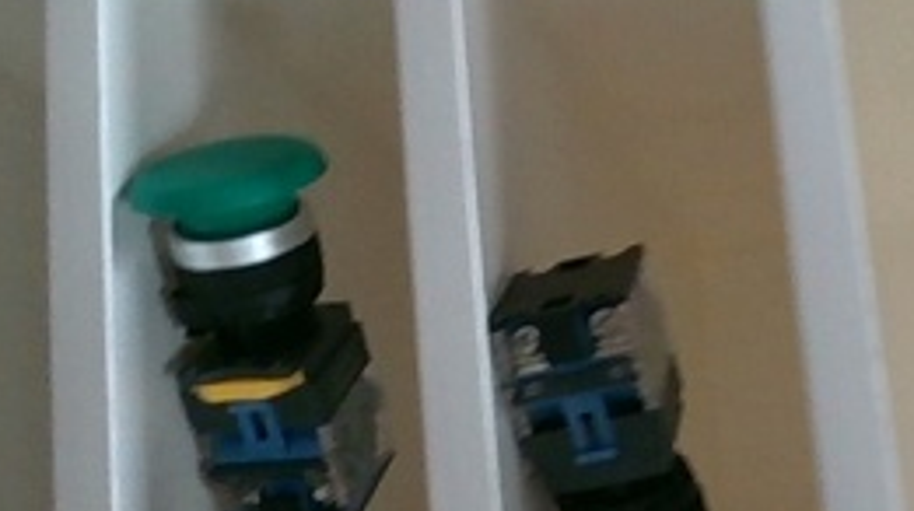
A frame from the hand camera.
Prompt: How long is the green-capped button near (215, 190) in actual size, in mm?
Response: 36 mm

